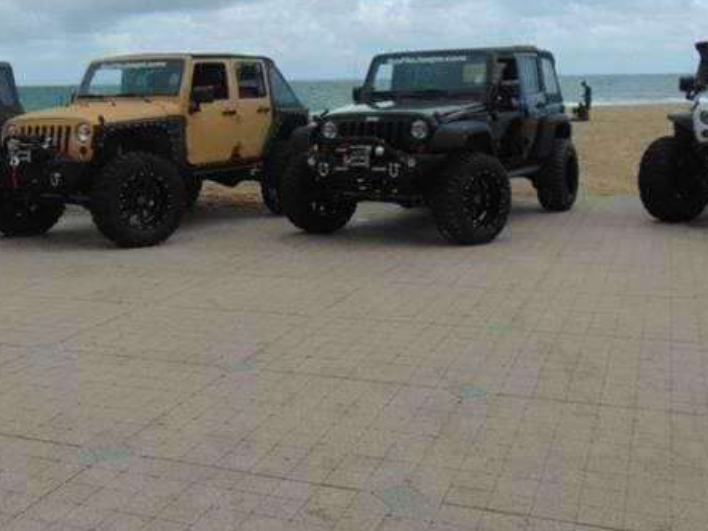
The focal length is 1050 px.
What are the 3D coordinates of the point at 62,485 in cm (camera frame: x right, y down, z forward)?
(-111, 84, 401)

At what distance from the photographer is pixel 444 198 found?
9.45 m

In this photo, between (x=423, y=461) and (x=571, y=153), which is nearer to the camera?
(x=423, y=461)

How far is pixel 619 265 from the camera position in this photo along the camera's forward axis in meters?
8.69

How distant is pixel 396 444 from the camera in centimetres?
449

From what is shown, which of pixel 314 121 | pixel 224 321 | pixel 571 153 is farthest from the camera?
pixel 571 153

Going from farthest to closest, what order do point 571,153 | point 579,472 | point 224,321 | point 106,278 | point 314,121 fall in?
1. point 571,153
2. point 314,121
3. point 106,278
4. point 224,321
5. point 579,472

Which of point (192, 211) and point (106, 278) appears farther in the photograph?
point (192, 211)

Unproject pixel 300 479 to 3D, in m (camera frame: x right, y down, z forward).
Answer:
(-0.21, 0.81, 4.09)

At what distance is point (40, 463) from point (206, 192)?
11.1 m

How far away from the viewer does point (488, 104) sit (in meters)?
10.5

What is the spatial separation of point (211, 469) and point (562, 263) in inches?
204

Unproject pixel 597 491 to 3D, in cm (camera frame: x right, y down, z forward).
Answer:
(89, 83, 401)

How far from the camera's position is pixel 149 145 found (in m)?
10.4

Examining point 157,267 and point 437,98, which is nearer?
point 157,267

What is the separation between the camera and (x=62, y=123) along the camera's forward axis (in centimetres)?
976

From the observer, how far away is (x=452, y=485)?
405 cm

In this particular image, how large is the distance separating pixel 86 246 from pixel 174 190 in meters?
1.03

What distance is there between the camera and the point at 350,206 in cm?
1095

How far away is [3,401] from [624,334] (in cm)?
356

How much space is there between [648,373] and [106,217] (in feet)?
18.1

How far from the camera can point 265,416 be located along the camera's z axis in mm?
4819

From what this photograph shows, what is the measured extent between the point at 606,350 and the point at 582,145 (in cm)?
1566
